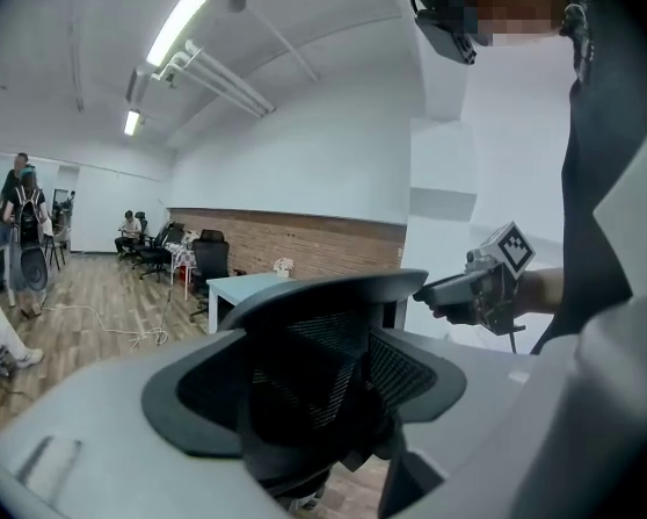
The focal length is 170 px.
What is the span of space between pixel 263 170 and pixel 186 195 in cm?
247.3

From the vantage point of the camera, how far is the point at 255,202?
6.290 ft

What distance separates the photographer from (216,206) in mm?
2329

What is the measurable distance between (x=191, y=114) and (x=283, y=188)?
111.85 inches

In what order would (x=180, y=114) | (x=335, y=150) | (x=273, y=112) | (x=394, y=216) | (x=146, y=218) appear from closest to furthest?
(x=394, y=216) → (x=335, y=150) → (x=273, y=112) → (x=180, y=114) → (x=146, y=218)

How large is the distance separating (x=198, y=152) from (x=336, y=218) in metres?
3.412

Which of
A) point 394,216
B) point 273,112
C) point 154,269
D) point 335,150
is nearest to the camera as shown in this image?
point 394,216

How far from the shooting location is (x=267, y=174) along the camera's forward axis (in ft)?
5.966

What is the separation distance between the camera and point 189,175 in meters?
2.866

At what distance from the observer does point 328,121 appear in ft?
4.742

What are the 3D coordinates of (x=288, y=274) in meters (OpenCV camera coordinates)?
(-0.370, 0.161, 1.807)

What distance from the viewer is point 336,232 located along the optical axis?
1.610 meters

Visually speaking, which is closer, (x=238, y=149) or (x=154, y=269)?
(x=238, y=149)

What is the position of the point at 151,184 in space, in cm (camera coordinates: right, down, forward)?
(-457.0, -196.0, 312.3)

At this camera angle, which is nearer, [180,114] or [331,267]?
[331,267]

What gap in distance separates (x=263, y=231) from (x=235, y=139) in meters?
1.589

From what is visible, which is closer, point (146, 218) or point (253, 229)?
point (253, 229)

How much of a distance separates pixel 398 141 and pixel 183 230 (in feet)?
13.735

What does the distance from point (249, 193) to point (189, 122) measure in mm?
2601

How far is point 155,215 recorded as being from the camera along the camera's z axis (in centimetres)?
346.7

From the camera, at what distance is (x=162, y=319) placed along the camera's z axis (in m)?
1.567

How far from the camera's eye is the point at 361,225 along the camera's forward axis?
150.9cm

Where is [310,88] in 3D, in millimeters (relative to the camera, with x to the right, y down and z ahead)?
(-111, -1995, 1511)
